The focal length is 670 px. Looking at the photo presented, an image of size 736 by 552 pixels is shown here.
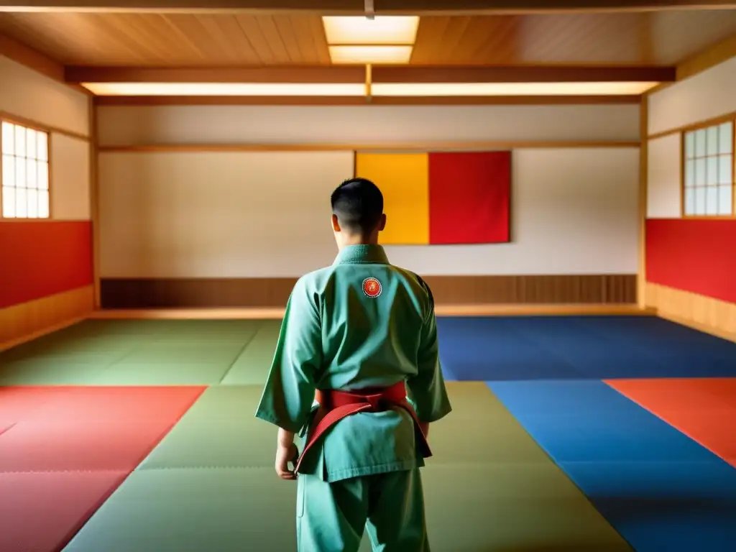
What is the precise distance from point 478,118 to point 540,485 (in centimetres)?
578

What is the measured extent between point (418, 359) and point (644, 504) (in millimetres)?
1469

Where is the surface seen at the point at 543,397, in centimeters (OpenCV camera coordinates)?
(106, 74, 408)

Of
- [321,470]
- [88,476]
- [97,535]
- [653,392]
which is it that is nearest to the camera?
[321,470]

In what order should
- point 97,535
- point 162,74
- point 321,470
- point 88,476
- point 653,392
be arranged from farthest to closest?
point 162,74
point 653,392
point 88,476
point 97,535
point 321,470

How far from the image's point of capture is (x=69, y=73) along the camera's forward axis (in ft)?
22.4

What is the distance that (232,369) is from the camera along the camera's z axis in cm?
482

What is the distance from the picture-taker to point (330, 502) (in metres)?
1.50

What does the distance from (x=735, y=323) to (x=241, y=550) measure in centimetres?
519

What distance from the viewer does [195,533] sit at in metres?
2.32

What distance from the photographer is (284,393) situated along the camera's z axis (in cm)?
151

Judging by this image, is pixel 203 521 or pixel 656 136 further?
pixel 656 136

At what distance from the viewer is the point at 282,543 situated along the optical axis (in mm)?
2246

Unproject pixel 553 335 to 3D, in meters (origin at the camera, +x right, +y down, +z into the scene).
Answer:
(1.70, 0.54, 6.18)

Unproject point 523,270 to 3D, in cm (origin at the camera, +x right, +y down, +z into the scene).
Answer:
(184, -6, 798)

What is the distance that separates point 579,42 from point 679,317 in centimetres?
297

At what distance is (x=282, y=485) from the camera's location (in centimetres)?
274

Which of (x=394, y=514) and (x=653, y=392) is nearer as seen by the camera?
(x=394, y=514)

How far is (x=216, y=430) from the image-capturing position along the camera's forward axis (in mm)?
3451

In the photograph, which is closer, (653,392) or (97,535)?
(97,535)

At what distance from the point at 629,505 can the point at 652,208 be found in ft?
18.9

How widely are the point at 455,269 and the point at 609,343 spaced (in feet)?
8.28

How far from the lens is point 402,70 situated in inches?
277
